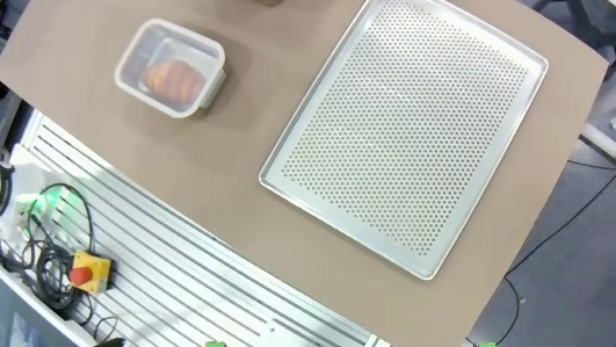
the perforated metal tray at pixel (393,143) observed depth: 62.6cm
the perforated metal tray at pixel (393,143) est. width: 30.8cm
